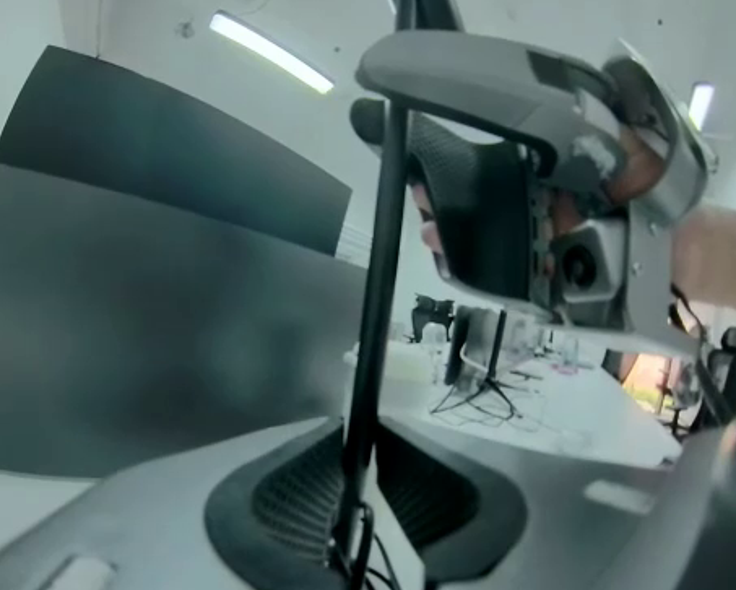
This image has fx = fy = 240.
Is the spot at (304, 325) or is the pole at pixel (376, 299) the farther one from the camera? spot at (304, 325)
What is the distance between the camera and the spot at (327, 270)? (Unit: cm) 28.2
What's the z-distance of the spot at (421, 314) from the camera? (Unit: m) 2.315
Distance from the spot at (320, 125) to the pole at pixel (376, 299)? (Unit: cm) 372.3
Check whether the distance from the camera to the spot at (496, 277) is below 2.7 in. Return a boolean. False
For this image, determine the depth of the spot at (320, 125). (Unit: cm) 294.1
